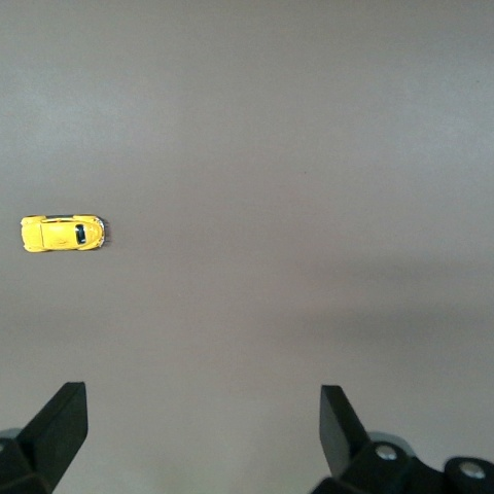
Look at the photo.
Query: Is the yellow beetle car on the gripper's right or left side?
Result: left
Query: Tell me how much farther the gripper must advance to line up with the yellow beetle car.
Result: roughly 35.0 centimetres
